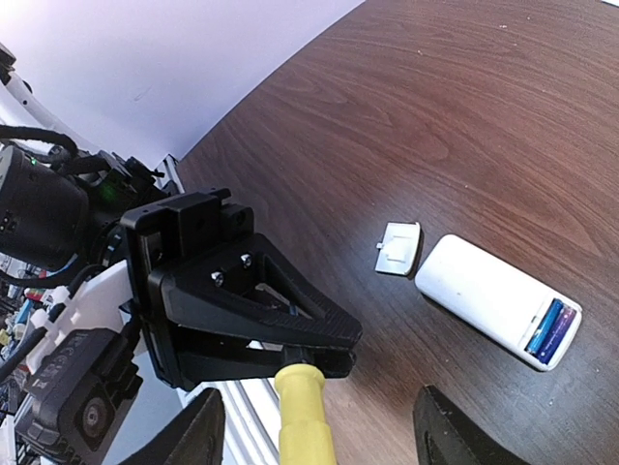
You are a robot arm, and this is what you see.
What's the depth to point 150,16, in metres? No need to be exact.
About 0.46 m from the camera.
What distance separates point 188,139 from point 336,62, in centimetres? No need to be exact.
About 35 cm.
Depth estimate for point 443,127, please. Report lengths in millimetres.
Estimated at 331 mm.
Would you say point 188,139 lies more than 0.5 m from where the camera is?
Yes.
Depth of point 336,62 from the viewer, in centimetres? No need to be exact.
51 cm, roughly.
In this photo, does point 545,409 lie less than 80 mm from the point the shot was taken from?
No.
